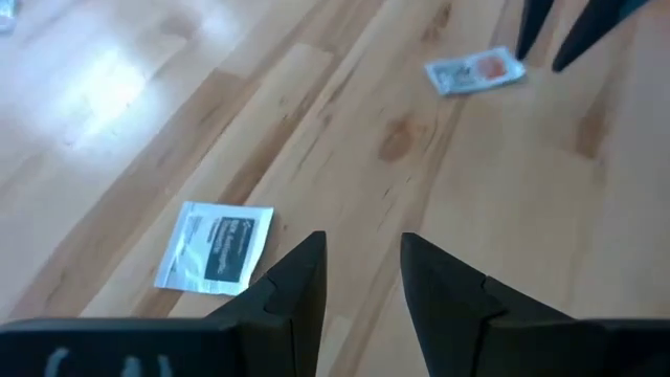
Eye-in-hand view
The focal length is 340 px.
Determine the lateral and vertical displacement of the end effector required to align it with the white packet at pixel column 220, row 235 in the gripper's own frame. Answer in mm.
To center the white packet at pixel column 220, row 235 on the tool axis, the gripper moves 78 mm to the left and 35 mm down.

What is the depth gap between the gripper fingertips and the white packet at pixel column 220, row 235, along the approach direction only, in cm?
Approximately 7.8 cm.

